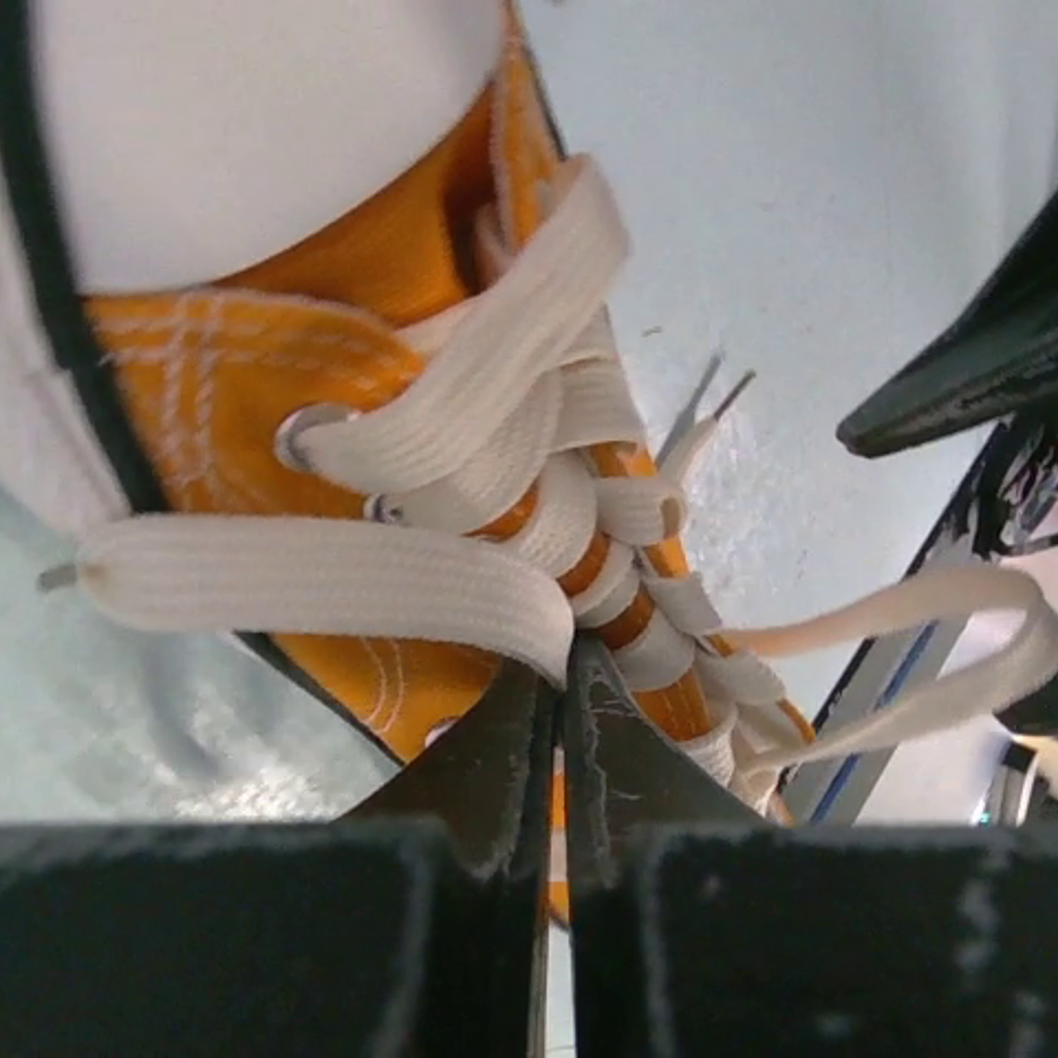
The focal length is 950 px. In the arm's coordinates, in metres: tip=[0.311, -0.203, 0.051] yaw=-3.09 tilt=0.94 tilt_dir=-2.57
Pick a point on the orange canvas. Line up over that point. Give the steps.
Orange canvas: at (228, 366)
Spot straight below the gripper: (372, 555)
Gap right in the picture ≈ -0.047 m
Gap up in the picture ≈ 0.056 m
Picture right, in the arm's axes = (cos(yaw), sin(yaw)) = (cos(-3.09), sin(-3.09)) = (-0.999, -0.052)
Picture up, in the arm's axes = (-sin(yaw), cos(yaw)) = (0.052, -0.999)
Move = gap right × picture right + gap up × picture up = -0.047 × (-0.999, -0.052) + 0.056 × (0.052, -0.999) = (0.050, -0.053) m
New position = tip + move = (0.311, -0.203) + (0.050, -0.053) = (0.361, -0.256) m
Distance to move = √(0.050² + (-0.053)²) = 0.073 m
Lined up to begin with (within 0.02 m)? 0.073 ≥ 0.02, so no
